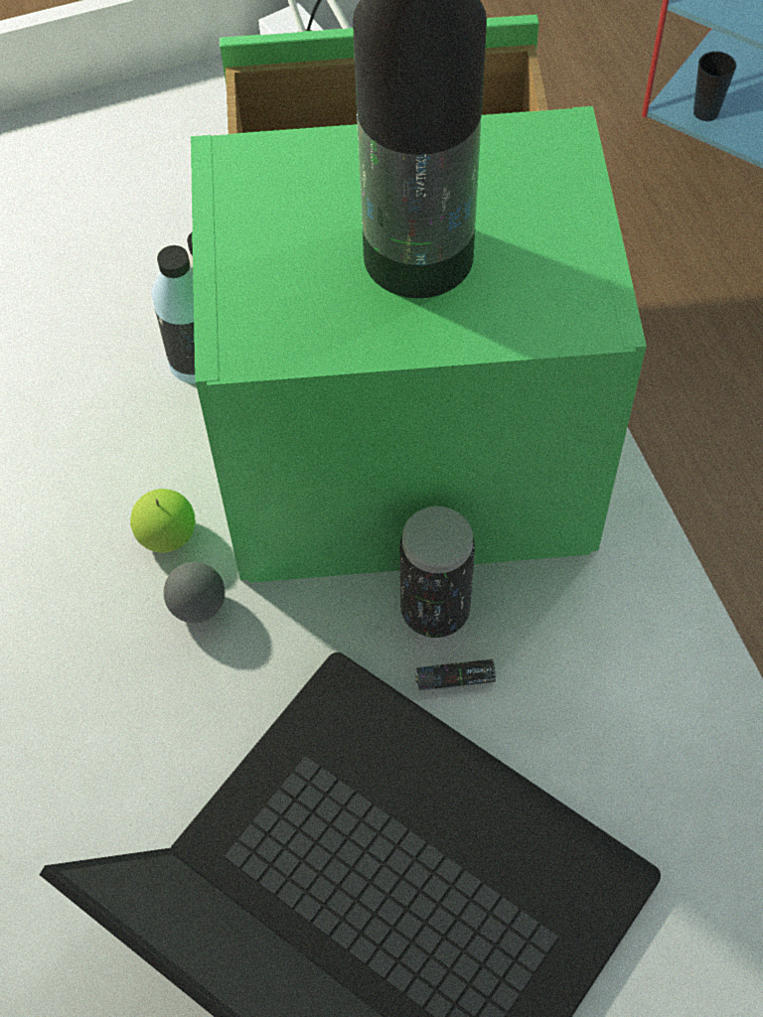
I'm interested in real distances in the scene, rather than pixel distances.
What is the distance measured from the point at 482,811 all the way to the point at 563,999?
0.546ft

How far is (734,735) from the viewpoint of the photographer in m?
1.254

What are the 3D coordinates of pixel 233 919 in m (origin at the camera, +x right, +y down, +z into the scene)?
(-0.118, 0.328, 1.127)

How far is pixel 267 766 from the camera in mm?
1236

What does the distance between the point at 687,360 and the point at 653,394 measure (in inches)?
3.64

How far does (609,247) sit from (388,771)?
48.2 centimetres

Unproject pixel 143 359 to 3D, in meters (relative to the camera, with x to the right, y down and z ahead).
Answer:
(-0.249, -0.156, 1.479)

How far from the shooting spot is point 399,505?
1.241 meters

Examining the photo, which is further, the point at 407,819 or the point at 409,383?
the point at 407,819

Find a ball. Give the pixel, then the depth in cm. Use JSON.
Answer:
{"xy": [194, 592], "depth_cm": 127.7}

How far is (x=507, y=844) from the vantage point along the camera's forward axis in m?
1.196

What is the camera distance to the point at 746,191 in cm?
247.3

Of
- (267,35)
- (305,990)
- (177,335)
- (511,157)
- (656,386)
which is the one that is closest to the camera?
(305,990)

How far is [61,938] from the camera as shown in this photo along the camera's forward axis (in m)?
1.175

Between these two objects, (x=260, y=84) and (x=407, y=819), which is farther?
(x=260, y=84)

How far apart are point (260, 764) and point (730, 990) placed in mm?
433

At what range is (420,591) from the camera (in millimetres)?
1229

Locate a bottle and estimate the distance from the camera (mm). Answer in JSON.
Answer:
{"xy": [176, 310], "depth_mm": 1361}

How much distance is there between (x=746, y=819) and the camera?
1215 mm
